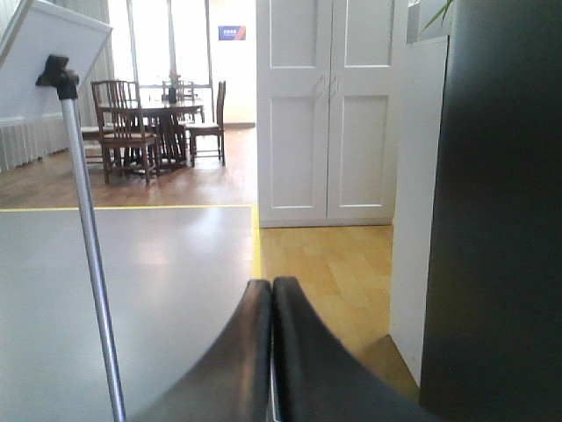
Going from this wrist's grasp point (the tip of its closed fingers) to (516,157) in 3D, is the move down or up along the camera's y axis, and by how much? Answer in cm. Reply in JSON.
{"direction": "up", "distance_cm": 9.3}

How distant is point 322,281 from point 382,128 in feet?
3.898

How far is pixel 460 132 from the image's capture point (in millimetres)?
1020

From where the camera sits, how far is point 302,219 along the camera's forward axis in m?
3.058

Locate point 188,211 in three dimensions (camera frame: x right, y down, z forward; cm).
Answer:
(-66.5, 15.7, 351.3)

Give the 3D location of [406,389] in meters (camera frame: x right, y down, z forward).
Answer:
(0.458, 0.664, 1.476)

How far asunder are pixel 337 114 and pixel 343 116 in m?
0.043

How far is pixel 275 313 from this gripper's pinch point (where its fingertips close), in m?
0.023

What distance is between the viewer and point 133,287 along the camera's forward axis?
2252mm

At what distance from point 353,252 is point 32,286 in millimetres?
1780

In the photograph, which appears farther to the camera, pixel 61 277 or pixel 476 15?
pixel 61 277

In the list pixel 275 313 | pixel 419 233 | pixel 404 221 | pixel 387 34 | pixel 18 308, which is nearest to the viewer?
pixel 275 313

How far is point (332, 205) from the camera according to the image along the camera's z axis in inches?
119.44

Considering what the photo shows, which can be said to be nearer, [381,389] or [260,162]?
[381,389]

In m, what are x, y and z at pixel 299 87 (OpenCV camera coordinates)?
(0.185, -0.677, 2.813)

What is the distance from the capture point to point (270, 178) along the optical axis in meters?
2.982

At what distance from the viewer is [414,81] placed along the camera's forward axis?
1424mm

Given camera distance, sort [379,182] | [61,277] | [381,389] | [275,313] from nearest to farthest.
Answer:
[381,389] → [275,313] → [61,277] → [379,182]

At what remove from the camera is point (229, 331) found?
0.087 m

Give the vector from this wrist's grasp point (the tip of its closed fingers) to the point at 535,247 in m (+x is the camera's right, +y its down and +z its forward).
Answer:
(0.462, 0.067, 0.644)

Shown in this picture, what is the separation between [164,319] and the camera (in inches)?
76.53

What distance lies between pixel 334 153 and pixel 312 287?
3.510 feet

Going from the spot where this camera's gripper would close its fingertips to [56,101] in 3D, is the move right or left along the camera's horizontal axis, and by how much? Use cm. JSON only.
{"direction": "left", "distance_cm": 39.8}

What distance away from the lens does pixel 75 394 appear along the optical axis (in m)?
1.504

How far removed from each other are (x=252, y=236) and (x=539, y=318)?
222.8 cm

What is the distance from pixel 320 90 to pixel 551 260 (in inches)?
88.21

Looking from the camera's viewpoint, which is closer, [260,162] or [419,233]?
[419,233]
